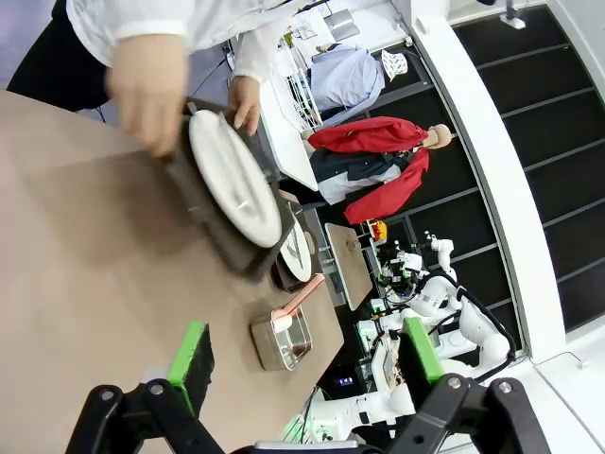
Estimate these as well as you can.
<question>Give me the range from the camera to the point at [519, 162]. In metres, please. A rough figure will do.</question>
<answer>approximately 3.7 m</answer>
<question>Give me the range from the camera to the point at [443, 235]. In metres, please. A rough figure will do.</question>
<answer>approximately 4.1 m</answer>
<question>Give me the range from the camera to the point at [509, 77]. In metres, please. A rough figure will do.</question>
<answer>approximately 3.7 m</answer>
<question>Give me the range from the camera to the point at [267, 150]. In metres, please. A rough figure will do.</question>
<answer>approximately 1.3 m</answer>
<question>Give me the range from the camera to the point at [332, 102]. In metres, please. A rough figure will do.</question>
<answer>approximately 2.3 m</answer>
<question>Give me the range from the camera to the point at [311, 431]. In metres, please. A rough figure will do.</question>
<answer>approximately 1.0 m</answer>
